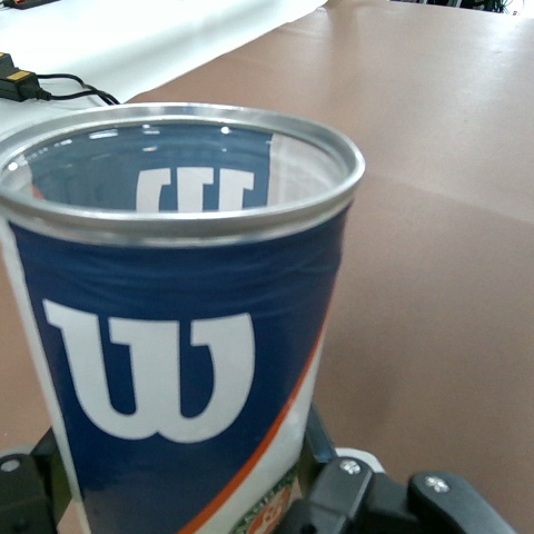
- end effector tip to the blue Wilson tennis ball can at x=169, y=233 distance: 4.3 in
